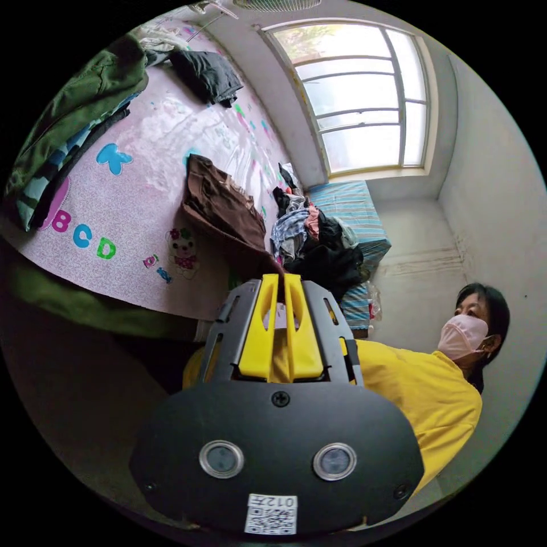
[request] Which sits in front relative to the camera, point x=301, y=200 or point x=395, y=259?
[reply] Point x=301, y=200 is nearer the lens.
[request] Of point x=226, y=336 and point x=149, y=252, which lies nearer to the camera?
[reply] Should be point x=226, y=336.
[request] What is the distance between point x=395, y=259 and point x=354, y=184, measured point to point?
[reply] Best guess: 1.43m.
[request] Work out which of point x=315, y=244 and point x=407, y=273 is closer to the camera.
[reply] Closer: point x=315, y=244
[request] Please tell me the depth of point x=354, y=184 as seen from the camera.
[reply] 2.20m, roughly.
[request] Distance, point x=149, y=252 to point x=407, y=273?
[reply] Somewhere around 3.03m.
